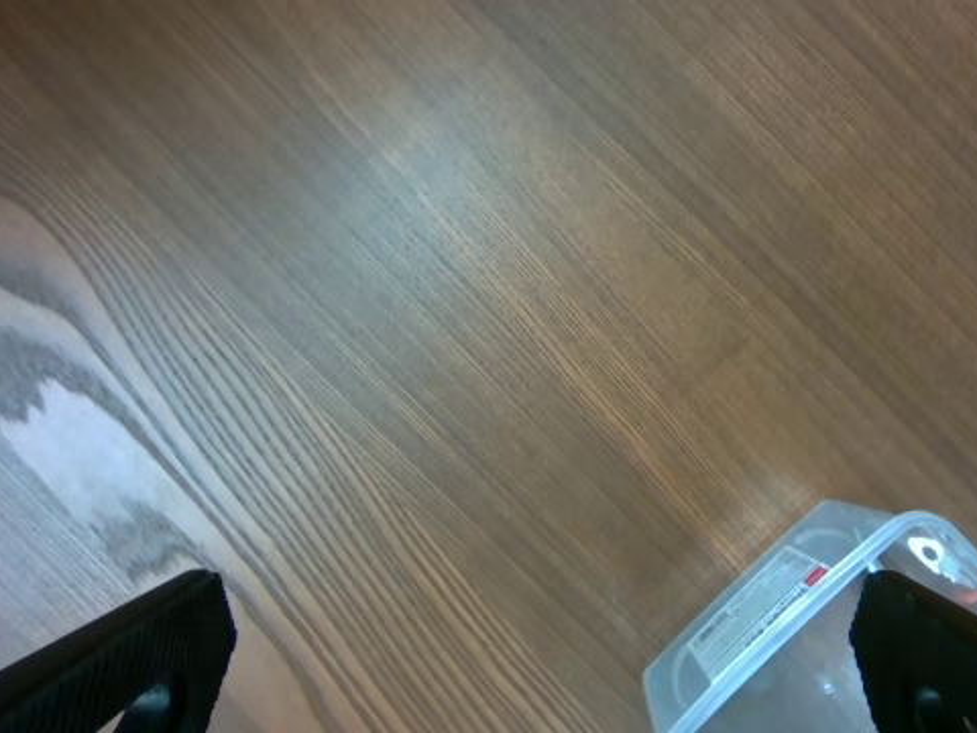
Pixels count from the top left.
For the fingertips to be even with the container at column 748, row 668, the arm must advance 5 inches.
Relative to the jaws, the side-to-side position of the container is 4 inches right.
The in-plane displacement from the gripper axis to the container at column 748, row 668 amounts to 4 inches right and 7 inches down.
